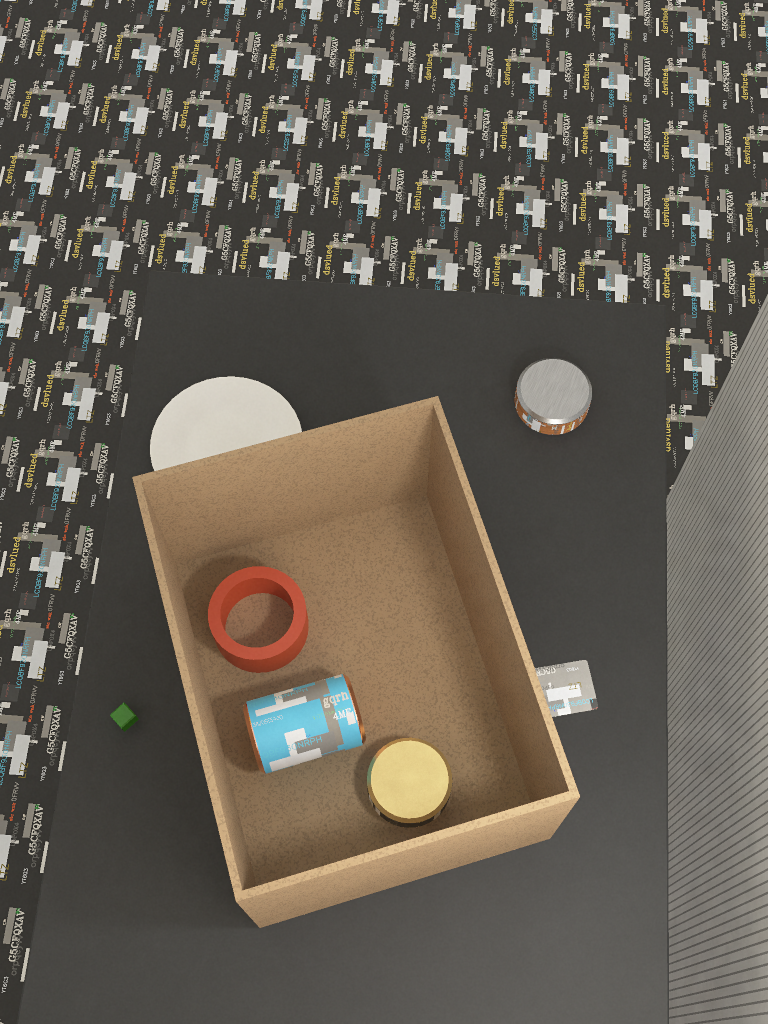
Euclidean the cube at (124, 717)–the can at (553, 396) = 0.58 m
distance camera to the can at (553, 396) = 1.46 m
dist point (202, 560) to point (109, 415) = 1.07 m
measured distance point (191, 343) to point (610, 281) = 1.23 m
